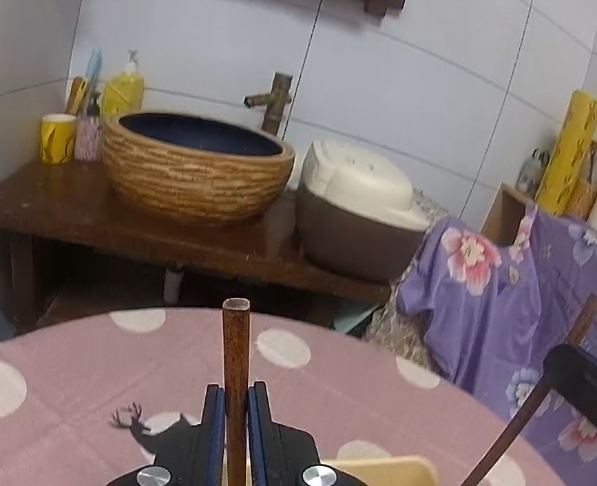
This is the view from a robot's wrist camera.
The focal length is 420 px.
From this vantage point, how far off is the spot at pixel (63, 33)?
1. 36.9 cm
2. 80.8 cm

2

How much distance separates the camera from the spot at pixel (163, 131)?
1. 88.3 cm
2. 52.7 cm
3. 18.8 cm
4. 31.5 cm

1

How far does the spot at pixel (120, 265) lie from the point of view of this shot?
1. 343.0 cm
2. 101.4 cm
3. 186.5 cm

2

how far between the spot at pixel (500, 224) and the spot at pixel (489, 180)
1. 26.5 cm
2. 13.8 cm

2

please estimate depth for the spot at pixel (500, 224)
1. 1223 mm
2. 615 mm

1

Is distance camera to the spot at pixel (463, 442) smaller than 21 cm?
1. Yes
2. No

2

